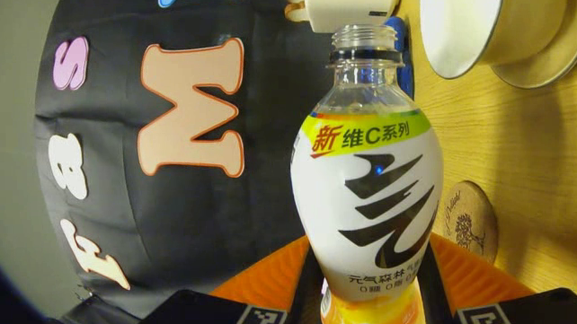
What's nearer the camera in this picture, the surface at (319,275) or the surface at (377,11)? The surface at (319,275)
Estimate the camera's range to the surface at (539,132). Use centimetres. 9.5cm
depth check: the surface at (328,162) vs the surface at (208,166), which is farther The surface at (208,166)
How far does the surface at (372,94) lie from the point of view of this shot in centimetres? 8.3cm
